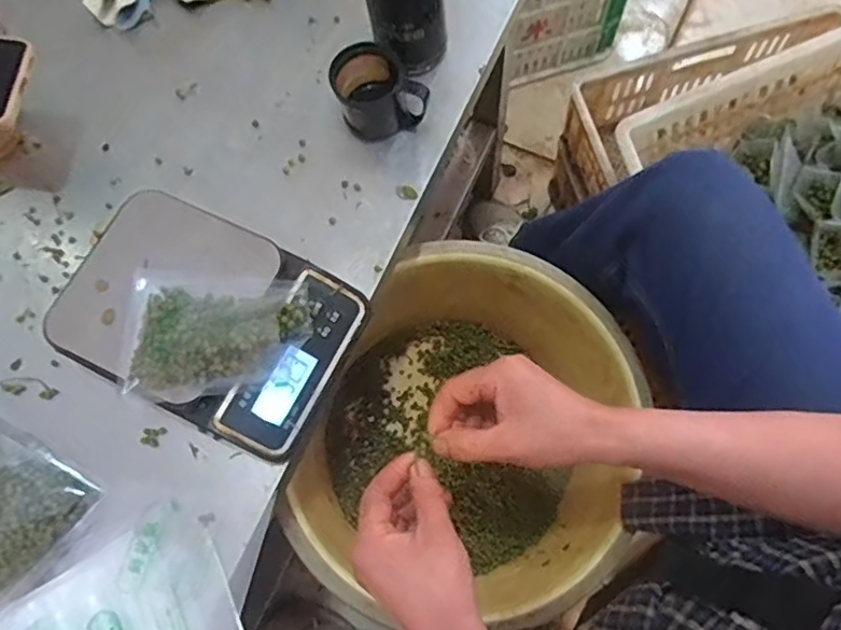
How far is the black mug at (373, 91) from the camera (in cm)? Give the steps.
Opposite edges: (337, 53), (415, 128)
Real size ≈ 9.6 cm
Apparent size = √((415 − 337)² + (128 − 53)²) = 108 px
Focal length ≈ 630 px
Distance from the camera = focal length × real size ÷ apparent size = 630 × 9.6 ÷ 108 = 56.0 cm
